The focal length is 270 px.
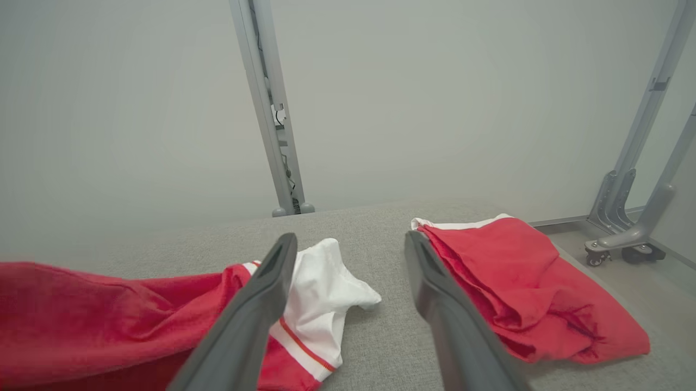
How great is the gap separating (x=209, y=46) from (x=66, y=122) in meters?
0.37

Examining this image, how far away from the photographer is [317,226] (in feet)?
1.31

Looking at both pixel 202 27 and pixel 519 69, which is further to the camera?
pixel 519 69

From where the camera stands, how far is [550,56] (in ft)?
2.06

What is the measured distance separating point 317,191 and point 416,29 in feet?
1.46

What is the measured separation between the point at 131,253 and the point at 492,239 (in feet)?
1.53

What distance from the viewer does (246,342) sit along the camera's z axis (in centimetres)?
6.4

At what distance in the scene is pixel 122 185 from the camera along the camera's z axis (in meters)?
0.66

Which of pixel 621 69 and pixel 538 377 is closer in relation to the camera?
pixel 538 377

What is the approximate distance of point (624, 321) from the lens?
0.631 feet

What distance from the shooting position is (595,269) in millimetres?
758

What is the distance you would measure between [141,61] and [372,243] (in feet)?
2.02

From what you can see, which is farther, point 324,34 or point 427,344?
point 324,34

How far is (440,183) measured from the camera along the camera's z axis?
30.19 inches

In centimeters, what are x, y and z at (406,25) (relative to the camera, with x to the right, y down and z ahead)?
(12.8, -41.2, 57.1)

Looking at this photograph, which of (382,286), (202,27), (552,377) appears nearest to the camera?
(552,377)

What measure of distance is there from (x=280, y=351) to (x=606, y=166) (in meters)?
1.06

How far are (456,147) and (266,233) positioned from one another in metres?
0.56

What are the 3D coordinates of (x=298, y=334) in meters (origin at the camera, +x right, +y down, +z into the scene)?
(-0.038, 0.092, 0.207)

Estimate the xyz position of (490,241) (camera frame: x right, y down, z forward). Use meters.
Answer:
(0.147, 0.027, 0.274)

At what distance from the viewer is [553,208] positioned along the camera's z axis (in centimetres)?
85.4

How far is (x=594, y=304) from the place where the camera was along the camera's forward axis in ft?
0.64

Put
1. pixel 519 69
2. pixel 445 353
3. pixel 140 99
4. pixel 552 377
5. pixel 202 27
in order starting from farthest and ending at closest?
1. pixel 519 69
2. pixel 140 99
3. pixel 202 27
4. pixel 552 377
5. pixel 445 353
